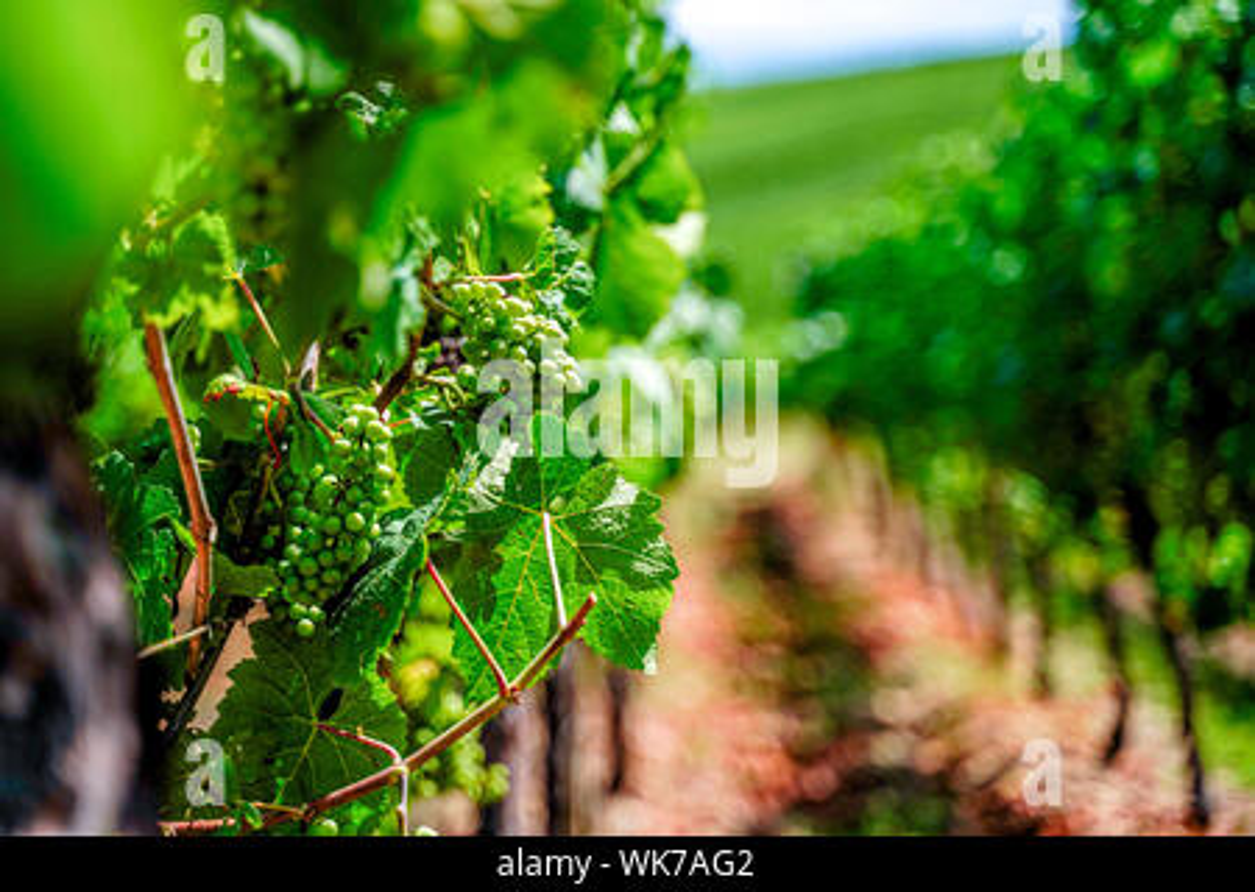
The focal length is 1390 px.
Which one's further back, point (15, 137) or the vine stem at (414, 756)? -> The vine stem at (414, 756).
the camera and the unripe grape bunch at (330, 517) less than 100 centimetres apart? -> Yes.
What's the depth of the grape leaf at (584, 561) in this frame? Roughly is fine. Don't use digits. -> Seventy centimetres.
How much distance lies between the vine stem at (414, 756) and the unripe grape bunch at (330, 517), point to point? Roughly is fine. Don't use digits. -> Twelve centimetres.
